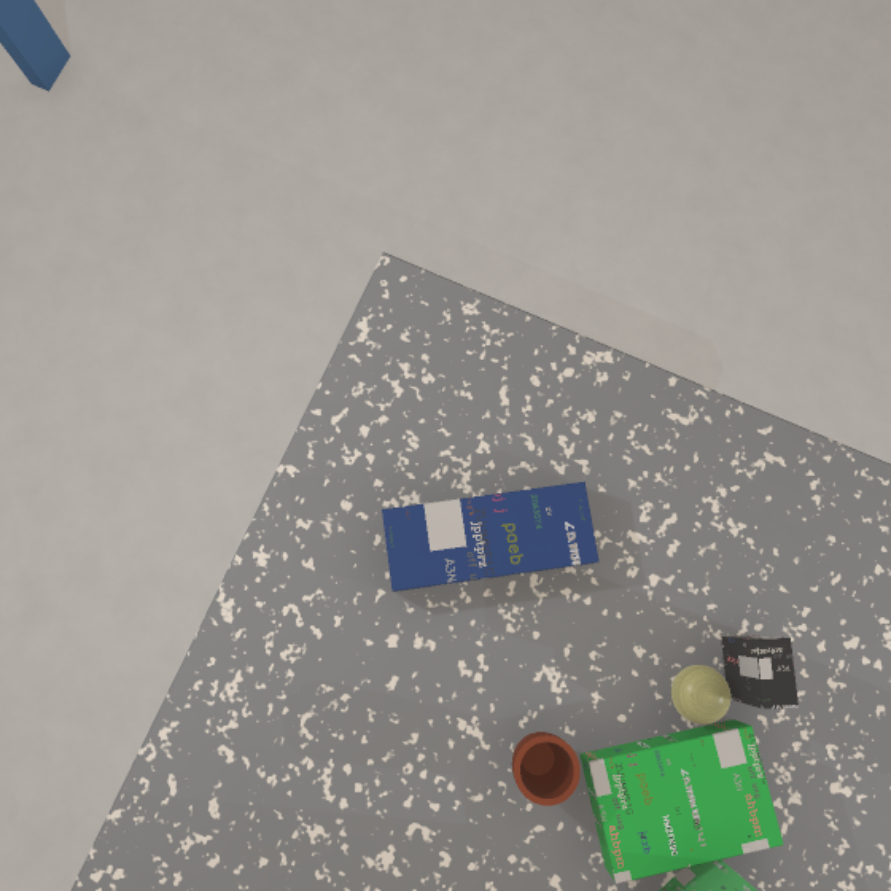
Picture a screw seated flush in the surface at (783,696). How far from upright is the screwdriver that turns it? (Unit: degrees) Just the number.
0
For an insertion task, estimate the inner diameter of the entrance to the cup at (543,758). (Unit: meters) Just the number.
0.04
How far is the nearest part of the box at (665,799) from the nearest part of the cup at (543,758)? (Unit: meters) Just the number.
0.01
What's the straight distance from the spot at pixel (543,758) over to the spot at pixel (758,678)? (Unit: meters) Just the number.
0.17
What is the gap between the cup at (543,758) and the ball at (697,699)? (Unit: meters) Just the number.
0.09
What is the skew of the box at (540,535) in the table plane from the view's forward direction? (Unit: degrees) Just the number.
77
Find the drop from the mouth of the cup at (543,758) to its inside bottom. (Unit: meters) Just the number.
0.05
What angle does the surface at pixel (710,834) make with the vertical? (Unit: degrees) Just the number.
90
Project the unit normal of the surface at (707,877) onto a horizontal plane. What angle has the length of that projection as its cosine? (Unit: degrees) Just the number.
0
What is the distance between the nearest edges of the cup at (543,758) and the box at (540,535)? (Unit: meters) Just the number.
0.12
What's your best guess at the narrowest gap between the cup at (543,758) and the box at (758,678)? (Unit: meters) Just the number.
0.13
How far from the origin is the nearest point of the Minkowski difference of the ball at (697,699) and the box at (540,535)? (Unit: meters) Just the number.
0.10
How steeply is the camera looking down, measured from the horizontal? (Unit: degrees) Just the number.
78
